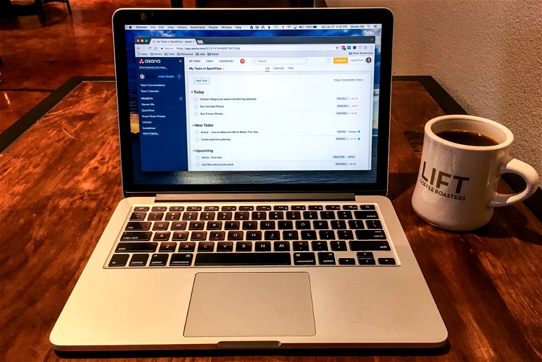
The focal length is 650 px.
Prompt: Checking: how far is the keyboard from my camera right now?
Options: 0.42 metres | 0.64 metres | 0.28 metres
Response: 0.64 metres

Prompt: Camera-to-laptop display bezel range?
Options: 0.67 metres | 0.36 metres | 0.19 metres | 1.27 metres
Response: 0.67 metres

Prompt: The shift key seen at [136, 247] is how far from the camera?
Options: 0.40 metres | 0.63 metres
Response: 0.63 metres

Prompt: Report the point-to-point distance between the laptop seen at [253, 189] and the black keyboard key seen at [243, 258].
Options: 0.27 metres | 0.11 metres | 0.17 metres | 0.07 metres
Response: 0.11 metres

